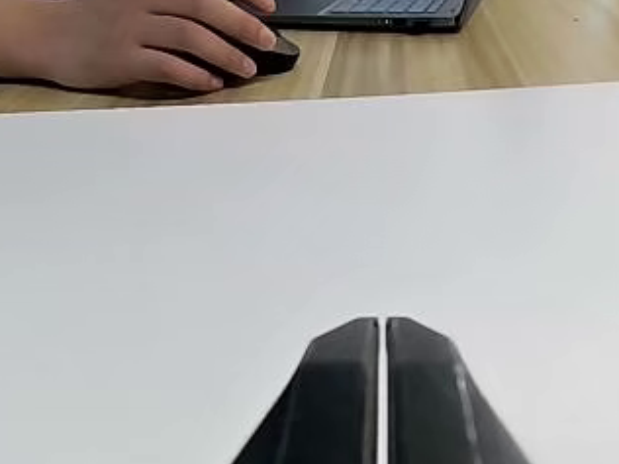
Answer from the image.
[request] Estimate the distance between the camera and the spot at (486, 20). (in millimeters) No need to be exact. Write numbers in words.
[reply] four hundred seventy-five millimetres
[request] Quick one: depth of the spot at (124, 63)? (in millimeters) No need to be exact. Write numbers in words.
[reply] four hundred two millimetres
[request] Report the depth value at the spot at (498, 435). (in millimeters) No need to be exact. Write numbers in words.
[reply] sixty-four millimetres
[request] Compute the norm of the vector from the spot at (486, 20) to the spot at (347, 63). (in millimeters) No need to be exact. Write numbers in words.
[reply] one hundred thirty-two millimetres
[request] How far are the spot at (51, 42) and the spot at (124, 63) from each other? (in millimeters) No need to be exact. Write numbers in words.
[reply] sixty-one millimetres
